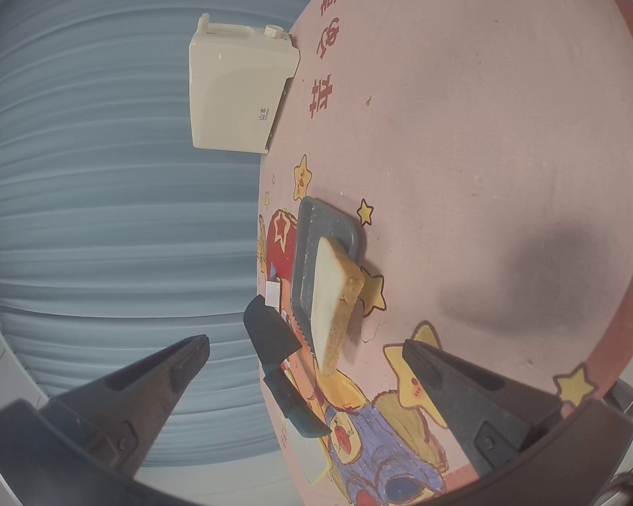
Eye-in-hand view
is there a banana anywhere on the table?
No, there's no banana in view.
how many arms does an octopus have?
An octopus has eight arms.
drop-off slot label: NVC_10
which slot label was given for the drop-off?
NVC_10
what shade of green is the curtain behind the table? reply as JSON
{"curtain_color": "light blue", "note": "the curtain is blue, not green"}
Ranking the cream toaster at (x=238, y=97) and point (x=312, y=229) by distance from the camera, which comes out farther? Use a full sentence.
Comparing point (x=312, y=229) and the cream toaster at (x=238, y=97), the more distant object is the cream toaster at (x=238, y=97).
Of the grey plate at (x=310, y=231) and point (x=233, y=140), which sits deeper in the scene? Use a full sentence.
Of the grey plate at (x=310, y=231) and point (x=233, y=140), the one with the larger depth is point (x=233, y=140).
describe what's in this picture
A gripper's two dark fingers reach toward a slice of bread on a grey tray, on a pink cartoon-print surface with a cream appliance and a blue curtain behind.
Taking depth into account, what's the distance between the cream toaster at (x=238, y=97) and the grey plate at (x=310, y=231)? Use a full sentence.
The segment joining the cream toaster at (x=238, y=97) and the grey plate at (x=310, y=231) has a length of 258 mm.
